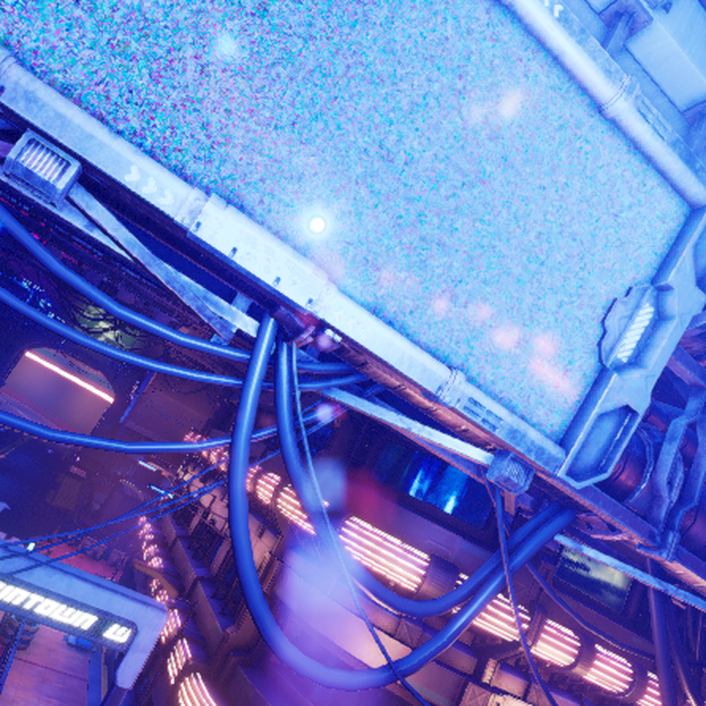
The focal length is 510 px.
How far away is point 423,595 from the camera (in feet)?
31.6

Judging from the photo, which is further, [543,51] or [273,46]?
[543,51]

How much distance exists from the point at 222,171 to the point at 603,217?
3301mm

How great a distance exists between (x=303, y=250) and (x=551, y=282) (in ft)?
7.29

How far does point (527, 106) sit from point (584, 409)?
261 cm

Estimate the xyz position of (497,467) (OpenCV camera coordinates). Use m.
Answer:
(1.48, 1.20, 5.29)

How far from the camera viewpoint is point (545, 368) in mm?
4553

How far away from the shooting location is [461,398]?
410cm

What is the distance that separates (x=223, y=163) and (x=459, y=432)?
4.14 metres

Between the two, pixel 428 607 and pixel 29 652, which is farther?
pixel 29 652

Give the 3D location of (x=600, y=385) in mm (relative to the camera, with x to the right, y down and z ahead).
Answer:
(2212, 304, 4680)

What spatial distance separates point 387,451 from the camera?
12.6 meters

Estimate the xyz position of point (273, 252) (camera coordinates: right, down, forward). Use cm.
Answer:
(-54, -67, 340)

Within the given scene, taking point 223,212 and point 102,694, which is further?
point 102,694

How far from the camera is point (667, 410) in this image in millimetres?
8123

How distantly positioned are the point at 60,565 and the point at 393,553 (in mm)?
6088

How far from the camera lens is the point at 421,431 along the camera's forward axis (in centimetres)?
568

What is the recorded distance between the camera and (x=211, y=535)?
1930 centimetres

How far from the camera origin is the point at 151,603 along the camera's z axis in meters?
6.27

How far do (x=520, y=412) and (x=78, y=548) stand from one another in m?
32.9

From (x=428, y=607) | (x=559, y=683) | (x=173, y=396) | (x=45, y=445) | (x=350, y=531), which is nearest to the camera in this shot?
(x=428, y=607)

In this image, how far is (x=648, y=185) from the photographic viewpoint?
15.7 feet

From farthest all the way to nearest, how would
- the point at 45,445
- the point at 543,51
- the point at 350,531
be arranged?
the point at 45,445 > the point at 350,531 > the point at 543,51
